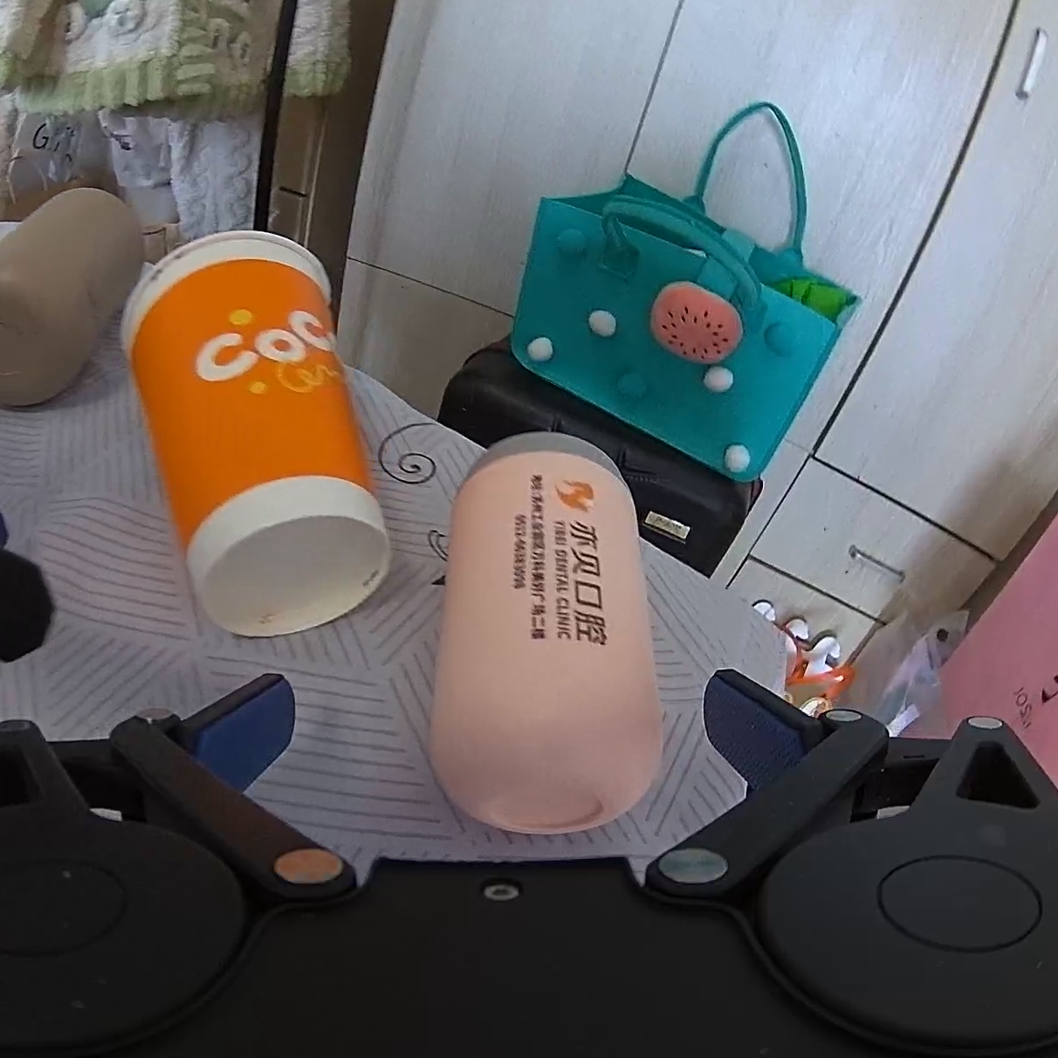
> To grasp the pink cup at <548, 622>, what opening width is needed, in millimetres? No need to be exact.
55 millimetres
> whats closer to the camera the orange paper cup at <260, 439> or the grey patterned tablecloth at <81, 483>
the orange paper cup
> Find the real distance, not the image one, between the teal felt bag at <683, 334> and the grey patterned tablecloth. Answer in millimetres. No need to be exact.
470 millimetres
